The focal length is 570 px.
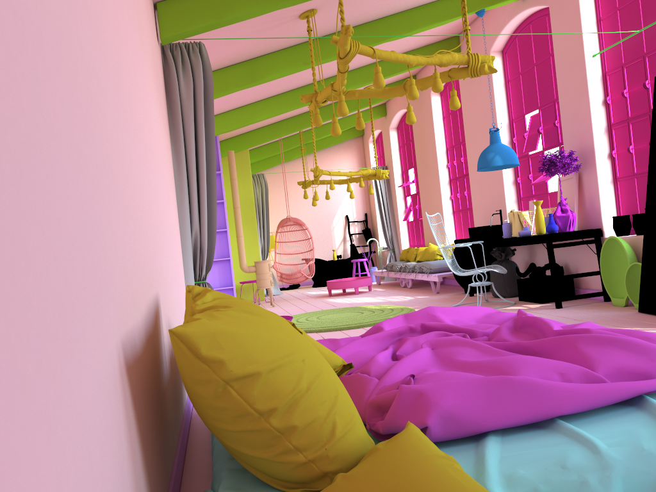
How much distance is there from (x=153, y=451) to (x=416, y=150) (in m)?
10.4

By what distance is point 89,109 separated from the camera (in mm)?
1353

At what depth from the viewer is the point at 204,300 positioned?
2012mm

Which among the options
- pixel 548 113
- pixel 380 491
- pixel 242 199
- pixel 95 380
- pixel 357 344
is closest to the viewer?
pixel 95 380

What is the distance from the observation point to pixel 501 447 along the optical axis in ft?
5.98

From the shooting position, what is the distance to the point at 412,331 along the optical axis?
3014mm

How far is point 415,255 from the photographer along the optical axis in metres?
11.1

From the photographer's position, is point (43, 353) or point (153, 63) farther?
point (153, 63)

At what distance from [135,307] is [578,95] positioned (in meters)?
6.16

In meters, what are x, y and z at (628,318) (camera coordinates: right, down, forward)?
(2.69, 0.59, 5.09)

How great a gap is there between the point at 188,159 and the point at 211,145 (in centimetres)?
23

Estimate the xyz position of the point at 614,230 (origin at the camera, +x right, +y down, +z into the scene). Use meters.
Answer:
(3.10, -0.24, 6.13)

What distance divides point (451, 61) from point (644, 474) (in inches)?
157

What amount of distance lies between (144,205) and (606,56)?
5866 millimetres

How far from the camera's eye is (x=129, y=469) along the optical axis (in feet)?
4.47

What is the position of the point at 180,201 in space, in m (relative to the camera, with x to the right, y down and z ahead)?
(-1.19, -0.41, 4.60)

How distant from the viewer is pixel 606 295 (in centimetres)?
625

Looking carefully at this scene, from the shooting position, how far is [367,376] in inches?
90.6

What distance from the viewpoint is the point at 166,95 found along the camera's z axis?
471cm

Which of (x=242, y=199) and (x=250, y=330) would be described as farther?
(x=242, y=199)

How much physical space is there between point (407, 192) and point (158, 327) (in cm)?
1109

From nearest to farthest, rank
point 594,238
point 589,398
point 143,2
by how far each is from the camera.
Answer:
point 589,398, point 143,2, point 594,238

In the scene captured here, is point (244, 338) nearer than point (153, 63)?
Yes
